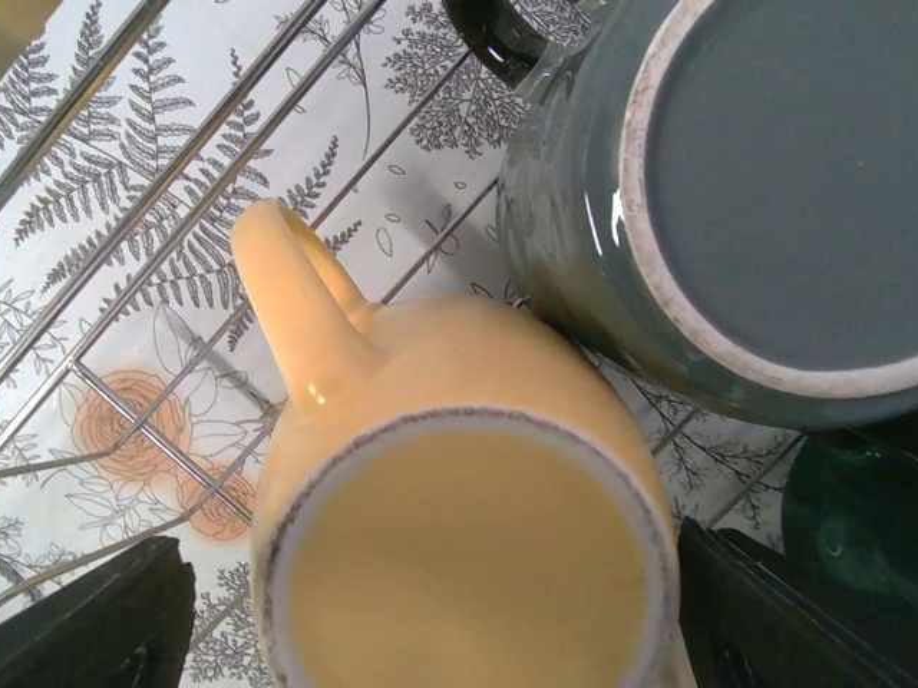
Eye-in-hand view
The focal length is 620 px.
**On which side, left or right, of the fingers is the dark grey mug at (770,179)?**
right

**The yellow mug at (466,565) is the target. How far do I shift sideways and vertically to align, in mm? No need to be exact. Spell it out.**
right three millimetres / up twelve millimetres

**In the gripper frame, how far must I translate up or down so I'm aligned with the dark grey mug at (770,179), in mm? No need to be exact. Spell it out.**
up fifty-five millimetres

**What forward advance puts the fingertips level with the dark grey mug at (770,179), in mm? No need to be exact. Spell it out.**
twenty-two millimetres

